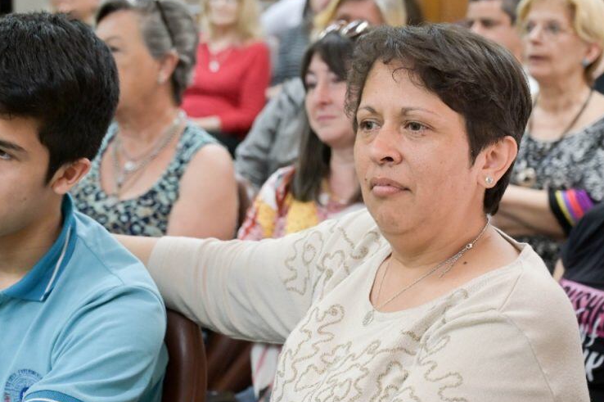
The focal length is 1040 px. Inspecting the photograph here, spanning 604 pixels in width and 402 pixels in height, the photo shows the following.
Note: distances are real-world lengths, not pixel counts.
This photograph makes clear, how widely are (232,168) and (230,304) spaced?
912mm

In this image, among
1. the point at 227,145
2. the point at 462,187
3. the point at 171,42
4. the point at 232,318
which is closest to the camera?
the point at 462,187

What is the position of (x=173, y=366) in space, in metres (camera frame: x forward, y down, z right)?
(1.57, 0.25, -0.19)

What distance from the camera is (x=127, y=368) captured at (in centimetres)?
141

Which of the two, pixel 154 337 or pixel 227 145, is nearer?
pixel 154 337

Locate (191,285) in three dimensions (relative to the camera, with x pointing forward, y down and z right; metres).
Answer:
(1.65, 0.13, -0.18)

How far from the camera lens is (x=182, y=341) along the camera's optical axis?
1.59 metres

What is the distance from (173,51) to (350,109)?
130cm

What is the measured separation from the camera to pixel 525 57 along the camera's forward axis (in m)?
3.66

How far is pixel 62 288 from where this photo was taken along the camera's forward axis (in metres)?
1.49

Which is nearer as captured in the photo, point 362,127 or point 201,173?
point 362,127

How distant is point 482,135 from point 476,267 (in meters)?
0.17

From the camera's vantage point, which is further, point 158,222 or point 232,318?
point 158,222

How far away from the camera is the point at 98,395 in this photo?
4.50ft

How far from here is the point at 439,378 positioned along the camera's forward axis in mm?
1193

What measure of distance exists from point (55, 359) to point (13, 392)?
85 mm

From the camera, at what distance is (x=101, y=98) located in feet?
5.08

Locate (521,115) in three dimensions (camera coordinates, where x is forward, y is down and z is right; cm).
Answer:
(137, -11, 29)

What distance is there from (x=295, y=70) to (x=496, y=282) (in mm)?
4274

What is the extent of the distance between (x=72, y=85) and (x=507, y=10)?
2.94m

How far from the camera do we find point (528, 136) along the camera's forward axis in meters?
3.03

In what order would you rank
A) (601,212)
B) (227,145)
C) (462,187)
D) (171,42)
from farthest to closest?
(227,145) > (171,42) > (601,212) > (462,187)

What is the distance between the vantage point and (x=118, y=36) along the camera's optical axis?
263cm
